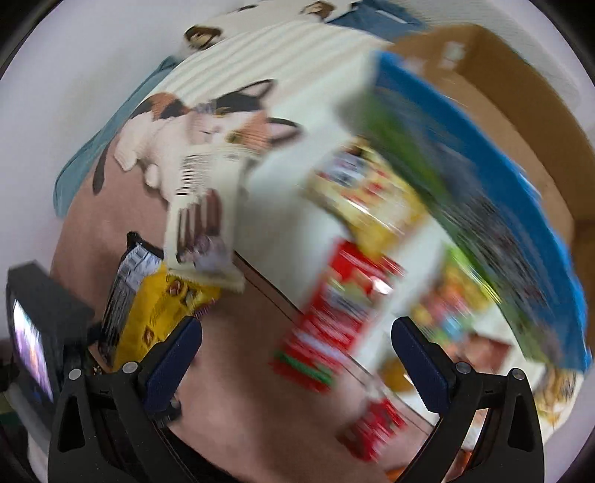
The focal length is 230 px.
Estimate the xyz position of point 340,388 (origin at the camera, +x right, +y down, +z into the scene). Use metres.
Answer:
(0.035, 0.101, 0.149)

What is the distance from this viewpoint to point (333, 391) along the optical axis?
0.491 feet

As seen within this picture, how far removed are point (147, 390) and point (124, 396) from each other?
10mm

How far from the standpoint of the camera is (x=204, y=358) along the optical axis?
0.535 ft

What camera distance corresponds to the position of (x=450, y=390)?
0.057 meters

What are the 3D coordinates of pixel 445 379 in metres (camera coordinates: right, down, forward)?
(0.054, 0.045, 0.060)

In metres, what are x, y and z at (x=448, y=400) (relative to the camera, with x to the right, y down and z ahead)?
(0.054, 0.051, 0.055)

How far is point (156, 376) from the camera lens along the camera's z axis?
0.219 feet

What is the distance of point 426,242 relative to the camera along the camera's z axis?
15.9 centimetres

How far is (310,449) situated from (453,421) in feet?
0.513

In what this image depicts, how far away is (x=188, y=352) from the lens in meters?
0.096

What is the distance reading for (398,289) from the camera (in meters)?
0.156

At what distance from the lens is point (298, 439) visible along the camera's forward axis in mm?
146

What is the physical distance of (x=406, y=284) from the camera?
0.156m
